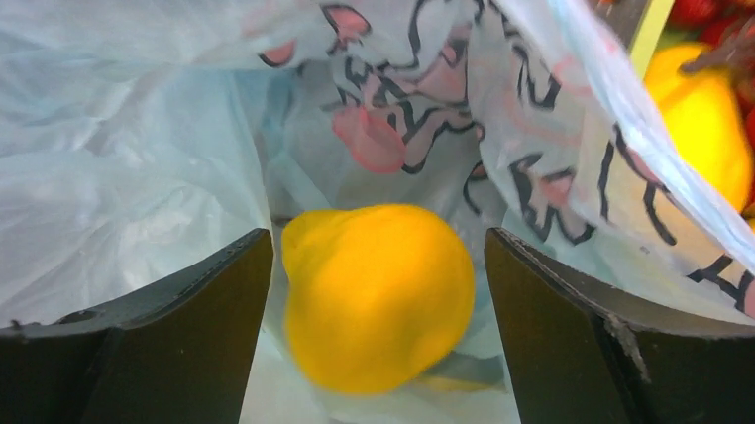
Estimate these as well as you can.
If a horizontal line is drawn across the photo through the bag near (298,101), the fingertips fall below it.
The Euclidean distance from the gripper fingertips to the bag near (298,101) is 11.8 centimetres.
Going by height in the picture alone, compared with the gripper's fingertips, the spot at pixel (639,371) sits lower.
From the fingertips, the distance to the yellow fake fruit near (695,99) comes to 16.2 centimetres.
